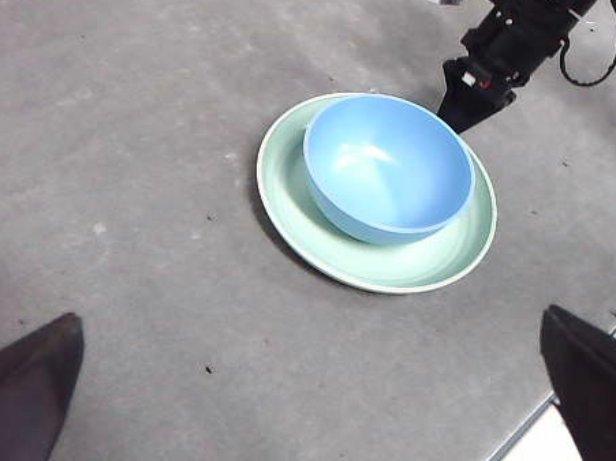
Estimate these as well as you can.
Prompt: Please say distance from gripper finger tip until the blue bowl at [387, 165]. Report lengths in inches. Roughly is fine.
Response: Approx. 17 in.

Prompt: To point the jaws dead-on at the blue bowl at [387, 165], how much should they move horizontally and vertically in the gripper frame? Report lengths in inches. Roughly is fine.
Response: 2 in to the right, 4 in down.

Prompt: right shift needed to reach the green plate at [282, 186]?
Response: Nope.

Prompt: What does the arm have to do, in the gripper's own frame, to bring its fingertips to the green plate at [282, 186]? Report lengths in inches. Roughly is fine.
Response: 1 in to the left, 4 in down, 14 in forward.

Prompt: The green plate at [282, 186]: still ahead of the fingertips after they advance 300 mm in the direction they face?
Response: Yep.

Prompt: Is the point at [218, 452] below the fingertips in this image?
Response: Yep.

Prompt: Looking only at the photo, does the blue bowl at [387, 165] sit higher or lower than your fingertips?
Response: Higher.

